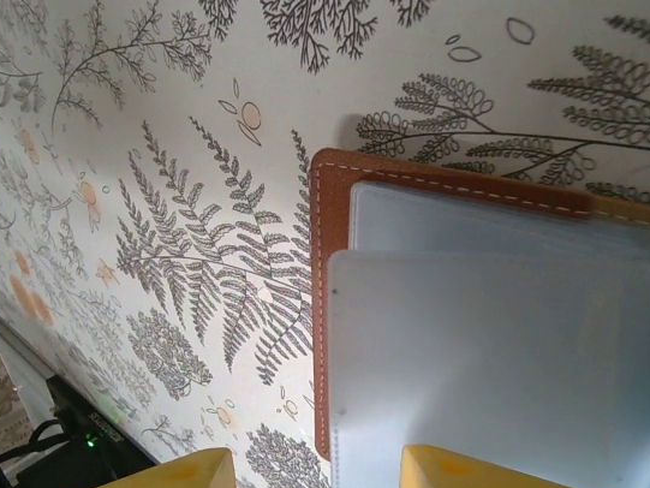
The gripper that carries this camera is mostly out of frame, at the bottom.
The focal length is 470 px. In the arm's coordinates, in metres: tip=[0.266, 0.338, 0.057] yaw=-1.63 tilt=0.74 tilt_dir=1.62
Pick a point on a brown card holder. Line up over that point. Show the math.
Brown card holder: at (337, 168)
Where the gripper would land: (351, 436)
Error right in the image ≈ -0.023 m
Error up in the image ≈ 0.049 m
Image right, in the arm's axes = (cos(yaw), sin(yaw)) = (cos(-1.63), sin(-1.63)) = (-0.059, -0.998)
Image up, in the arm's axes = (-sin(yaw), cos(yaw)) = (0.998, -0.059)
Move = error right × image right + error up × image up = -0.023 × (-0.059, -0.998) + 0.049 × (0.998, -0.059) = (0.050, 0.020) m
Target = tip + move = (0.266, 0.338) + (0.050, 0.020) = (0.316, 0.358) m
Length of the move = √(0.050² + 0.020²) = 0.054 m
Lined up before the move (within 0.02 m)? 0.054 ≥ 0.02, so no
